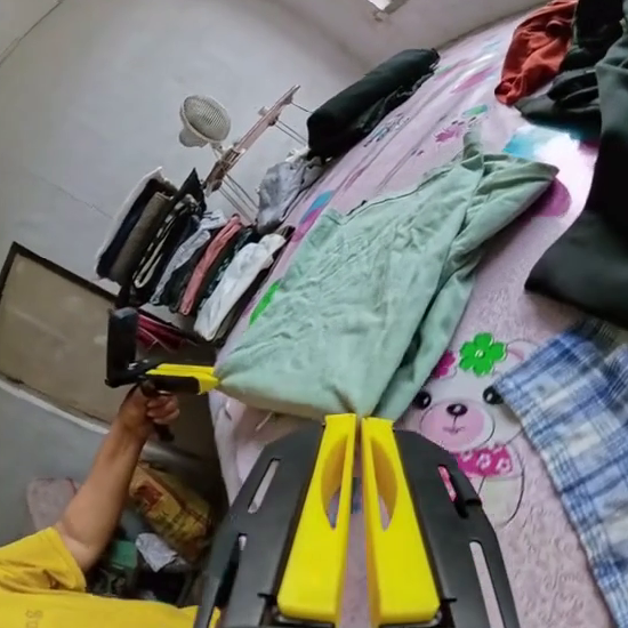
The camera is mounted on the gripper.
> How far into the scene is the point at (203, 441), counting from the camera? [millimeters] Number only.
3274
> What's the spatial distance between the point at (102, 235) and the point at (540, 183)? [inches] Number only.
125.8
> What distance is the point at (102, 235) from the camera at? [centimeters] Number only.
261.6
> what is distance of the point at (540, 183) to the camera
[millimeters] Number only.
339
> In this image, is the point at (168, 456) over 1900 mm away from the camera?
Yep.
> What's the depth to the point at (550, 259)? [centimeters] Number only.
26.4
